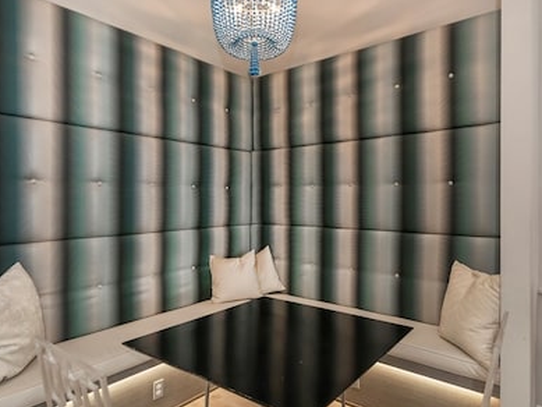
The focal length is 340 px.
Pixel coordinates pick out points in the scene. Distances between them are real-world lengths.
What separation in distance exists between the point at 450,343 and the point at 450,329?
82 millimetres

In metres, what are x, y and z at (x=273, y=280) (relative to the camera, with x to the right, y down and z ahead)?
(0.03, 0.63, 2.79)

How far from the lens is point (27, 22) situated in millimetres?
1822

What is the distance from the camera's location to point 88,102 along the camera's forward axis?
6.80 ft

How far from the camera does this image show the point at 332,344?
1.46m

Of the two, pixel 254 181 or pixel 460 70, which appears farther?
pixel 254 181

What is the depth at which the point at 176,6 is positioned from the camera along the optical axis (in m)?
2.67

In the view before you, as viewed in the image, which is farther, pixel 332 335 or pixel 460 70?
pixel 460 70

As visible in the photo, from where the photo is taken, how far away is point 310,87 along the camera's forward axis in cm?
267

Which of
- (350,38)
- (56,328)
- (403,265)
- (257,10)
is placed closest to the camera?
(257,10)

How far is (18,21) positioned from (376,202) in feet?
7.72

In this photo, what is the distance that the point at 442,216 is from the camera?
2.12 m

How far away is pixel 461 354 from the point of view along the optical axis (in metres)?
1.75

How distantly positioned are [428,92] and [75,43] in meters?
2.17

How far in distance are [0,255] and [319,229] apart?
6.46 feet

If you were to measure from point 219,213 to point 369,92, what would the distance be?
149 cm

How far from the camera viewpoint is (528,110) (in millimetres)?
1517

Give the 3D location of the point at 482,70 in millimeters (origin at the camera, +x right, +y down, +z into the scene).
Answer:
(1245, -781, 1934)

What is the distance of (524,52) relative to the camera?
4.93 feet

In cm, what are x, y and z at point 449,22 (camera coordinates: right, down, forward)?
(120, -121, 221)

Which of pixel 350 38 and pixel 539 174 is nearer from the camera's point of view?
pixel 539 174

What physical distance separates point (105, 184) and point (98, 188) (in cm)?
5

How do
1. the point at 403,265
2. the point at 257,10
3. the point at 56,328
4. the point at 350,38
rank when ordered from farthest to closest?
1. the point at 350,38
2. the point at 403,265
3. the point at 56,328
4. the point at 257,10
